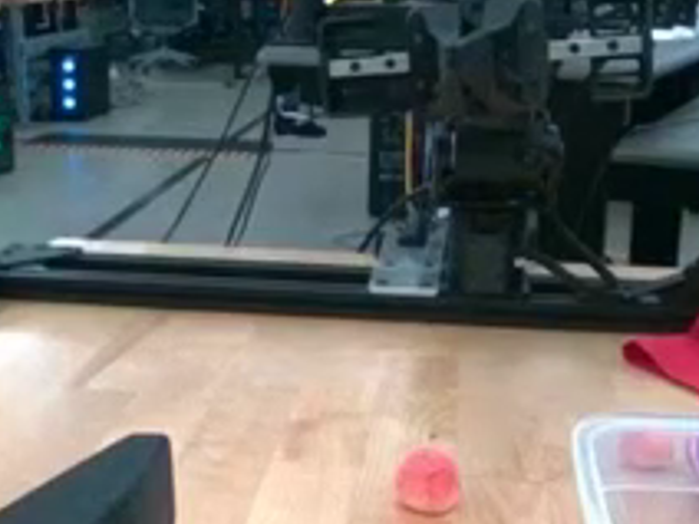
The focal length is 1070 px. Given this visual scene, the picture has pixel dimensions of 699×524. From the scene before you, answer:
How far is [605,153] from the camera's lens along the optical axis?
1.076 meters

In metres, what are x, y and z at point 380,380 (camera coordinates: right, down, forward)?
(0.019, 0.073, 0.654)

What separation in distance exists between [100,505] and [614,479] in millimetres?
316

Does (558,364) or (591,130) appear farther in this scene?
(591,130)

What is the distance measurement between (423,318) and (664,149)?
0.447 metres

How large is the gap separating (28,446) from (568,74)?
353 mm

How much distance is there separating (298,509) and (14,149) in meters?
4.133

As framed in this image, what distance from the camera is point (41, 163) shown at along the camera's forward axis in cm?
437.0

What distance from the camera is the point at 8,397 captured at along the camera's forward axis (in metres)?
0.619

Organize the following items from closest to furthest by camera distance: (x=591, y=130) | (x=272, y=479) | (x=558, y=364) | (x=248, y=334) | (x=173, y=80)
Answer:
(x=272, y=479) → (x=558, y=364) → (x=248, y=334) → (x=591, y=130) → (x=173, y=80)

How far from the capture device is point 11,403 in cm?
60.9

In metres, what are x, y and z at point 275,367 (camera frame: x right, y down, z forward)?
(-0.047, 0.067, 0.671)

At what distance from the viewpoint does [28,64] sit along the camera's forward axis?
438.4cm

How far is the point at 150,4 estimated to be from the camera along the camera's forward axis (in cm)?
452.1

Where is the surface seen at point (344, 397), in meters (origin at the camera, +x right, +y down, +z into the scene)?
(-0.003, 0.080, 0.625)

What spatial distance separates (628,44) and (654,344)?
0.711 feet

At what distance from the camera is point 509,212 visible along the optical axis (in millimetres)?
758

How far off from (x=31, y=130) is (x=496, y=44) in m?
4.438

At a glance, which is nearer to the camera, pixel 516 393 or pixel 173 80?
pixel 516 393

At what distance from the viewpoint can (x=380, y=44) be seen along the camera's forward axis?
1.991ft

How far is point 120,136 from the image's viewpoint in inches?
172.85

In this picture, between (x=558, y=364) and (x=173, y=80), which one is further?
(x=173, y=80)

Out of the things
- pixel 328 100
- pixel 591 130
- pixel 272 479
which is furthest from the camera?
pixel 591 130
